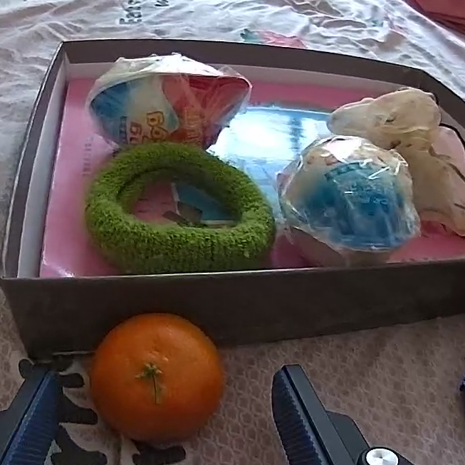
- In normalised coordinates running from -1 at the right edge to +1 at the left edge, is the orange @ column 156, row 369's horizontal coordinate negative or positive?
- Positive
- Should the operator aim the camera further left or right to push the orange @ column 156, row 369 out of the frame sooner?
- Right
